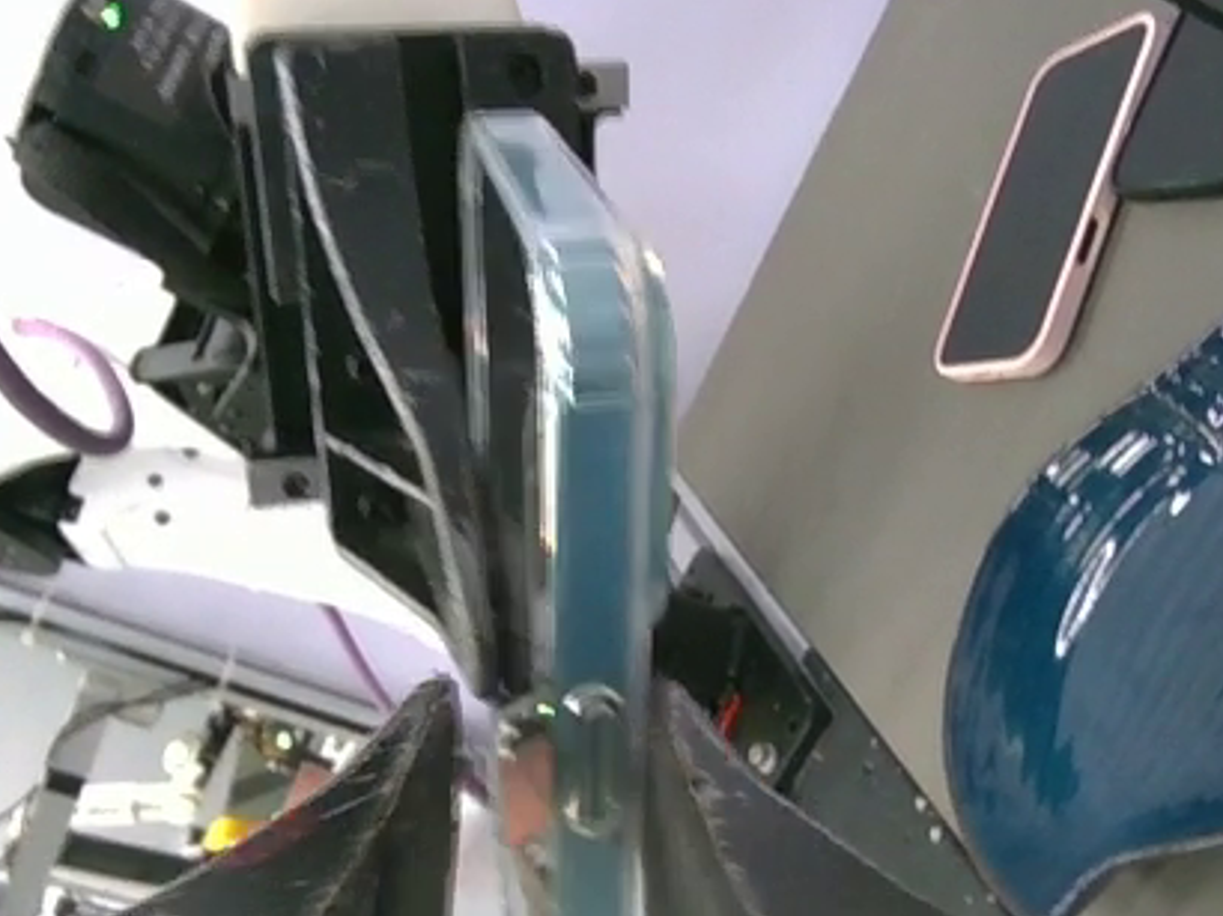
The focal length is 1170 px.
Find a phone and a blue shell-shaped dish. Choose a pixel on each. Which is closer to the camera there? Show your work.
Phone: at (1048, 213), depth ≈ 47.4 cm
Blue shell-shaped dish: at (1194, 645), depth ≈ 32.1 cm
Depths: 32.1 < 47.4
Closer to the camera: blue shell-shaped dish
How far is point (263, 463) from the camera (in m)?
0.251
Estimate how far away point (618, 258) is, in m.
0.113
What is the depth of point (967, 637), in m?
0.391
